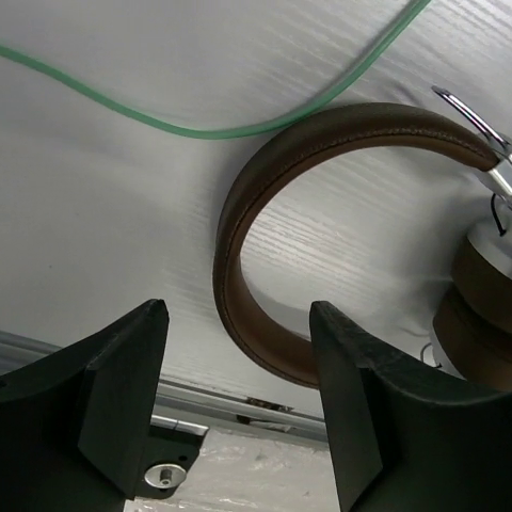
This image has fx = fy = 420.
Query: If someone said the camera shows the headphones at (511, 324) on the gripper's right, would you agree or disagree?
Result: Agree
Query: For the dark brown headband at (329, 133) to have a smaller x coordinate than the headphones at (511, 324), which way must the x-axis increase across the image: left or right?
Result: Right
